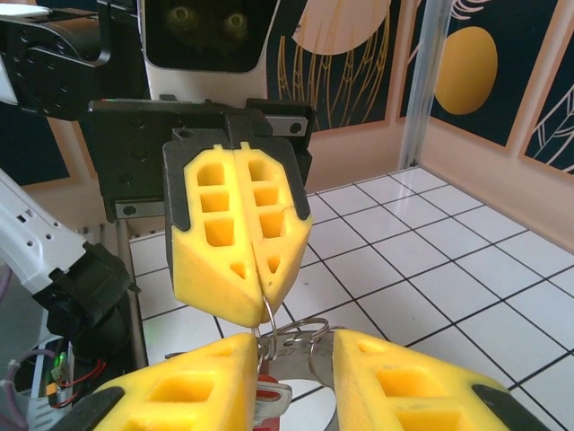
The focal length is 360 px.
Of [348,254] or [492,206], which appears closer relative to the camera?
[348,254]

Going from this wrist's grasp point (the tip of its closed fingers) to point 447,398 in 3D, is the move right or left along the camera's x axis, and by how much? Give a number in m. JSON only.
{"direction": "right", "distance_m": 0.025}

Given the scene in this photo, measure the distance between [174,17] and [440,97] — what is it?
2.804 feet

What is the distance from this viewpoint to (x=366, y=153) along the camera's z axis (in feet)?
2.974

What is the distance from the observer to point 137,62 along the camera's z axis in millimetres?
227

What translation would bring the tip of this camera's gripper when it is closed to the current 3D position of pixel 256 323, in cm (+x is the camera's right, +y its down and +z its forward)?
(-1.2, 0.0, 2.3)

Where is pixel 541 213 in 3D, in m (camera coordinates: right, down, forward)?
(0.499, -0.012, 0.687)

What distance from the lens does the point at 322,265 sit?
1.977 feet

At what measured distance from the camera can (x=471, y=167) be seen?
810mm

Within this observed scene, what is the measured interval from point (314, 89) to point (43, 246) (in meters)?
0.587

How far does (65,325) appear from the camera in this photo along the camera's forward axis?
0.381m

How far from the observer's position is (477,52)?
72.4cm

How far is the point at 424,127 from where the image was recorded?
901 mm

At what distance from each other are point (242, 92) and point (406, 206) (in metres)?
0.648

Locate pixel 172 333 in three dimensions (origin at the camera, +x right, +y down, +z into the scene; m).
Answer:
(-0.159, 0.159, 0.491)

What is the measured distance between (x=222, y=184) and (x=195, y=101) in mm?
50

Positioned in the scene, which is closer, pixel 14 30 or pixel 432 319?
pixel 14 30

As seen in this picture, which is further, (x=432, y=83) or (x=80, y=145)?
(x=432, y=83)

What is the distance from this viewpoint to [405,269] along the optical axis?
0.590 meters

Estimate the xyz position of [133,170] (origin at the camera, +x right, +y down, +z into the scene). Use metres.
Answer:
(-0.067, -0.021, 0.153)

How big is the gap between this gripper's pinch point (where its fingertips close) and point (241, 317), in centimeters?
2.9

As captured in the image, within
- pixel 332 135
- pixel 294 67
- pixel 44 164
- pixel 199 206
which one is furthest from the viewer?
pixel 332 135

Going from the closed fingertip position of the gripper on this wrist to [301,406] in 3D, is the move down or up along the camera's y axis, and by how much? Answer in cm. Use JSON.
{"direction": "down", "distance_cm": 18.0}

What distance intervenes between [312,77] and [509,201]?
0.491 metres

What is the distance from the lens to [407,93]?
0.863 metres

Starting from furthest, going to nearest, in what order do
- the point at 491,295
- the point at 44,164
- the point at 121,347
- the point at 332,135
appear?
the point at 332,135 > the point at 44,164 > the point at 491,295 > the point at 121,347

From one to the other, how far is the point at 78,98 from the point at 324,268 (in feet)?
1.492
